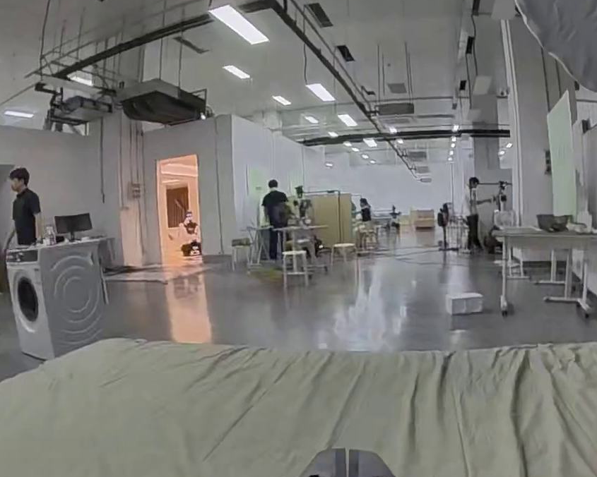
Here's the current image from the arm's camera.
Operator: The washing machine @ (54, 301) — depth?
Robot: approx. 2.53m
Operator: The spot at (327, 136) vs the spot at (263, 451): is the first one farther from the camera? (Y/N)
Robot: Y
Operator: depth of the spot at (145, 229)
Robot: approx. 7.83m
